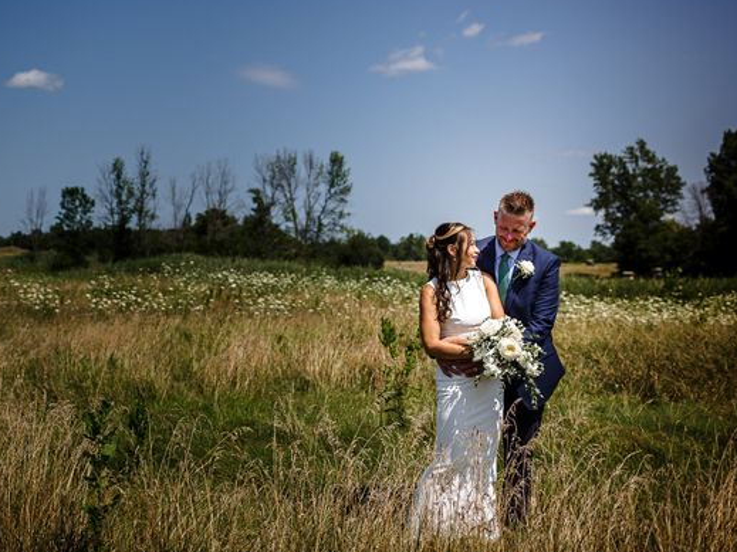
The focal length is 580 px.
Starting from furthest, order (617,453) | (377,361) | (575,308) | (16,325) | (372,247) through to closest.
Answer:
(372,247)
(575,308)
(16,325)
(377,361)
(617,453)

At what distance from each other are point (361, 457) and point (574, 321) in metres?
9.66

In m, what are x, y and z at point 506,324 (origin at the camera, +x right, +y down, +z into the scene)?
(0.87, 0.30, 3.77)

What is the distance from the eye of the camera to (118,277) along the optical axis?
23.3 m

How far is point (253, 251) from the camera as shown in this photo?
145ft

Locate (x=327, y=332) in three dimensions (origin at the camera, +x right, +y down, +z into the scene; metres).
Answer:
(-0.74, 1.01, 10.47)

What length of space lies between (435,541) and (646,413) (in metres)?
5.09

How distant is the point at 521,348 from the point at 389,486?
1172 millimetres

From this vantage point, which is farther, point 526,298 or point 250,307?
point 250,307

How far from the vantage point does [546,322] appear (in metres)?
4.30

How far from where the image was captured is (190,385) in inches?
305

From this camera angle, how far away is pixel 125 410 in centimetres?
683

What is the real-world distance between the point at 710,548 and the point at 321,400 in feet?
15.5

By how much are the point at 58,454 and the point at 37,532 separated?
1.23m

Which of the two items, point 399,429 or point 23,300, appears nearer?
point 399,429

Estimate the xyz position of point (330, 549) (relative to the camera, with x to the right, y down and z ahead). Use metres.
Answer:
(-0.22, 1.53, 3.32)

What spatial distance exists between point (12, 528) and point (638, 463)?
17.7 ft

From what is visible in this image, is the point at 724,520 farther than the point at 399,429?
No

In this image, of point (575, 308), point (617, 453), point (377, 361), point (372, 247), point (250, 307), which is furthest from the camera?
point (372, 247)

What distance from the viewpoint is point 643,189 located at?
60722 millimetres

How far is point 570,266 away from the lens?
65.6 meters

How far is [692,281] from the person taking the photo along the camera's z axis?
24.7m

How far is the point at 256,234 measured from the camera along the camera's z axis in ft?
151
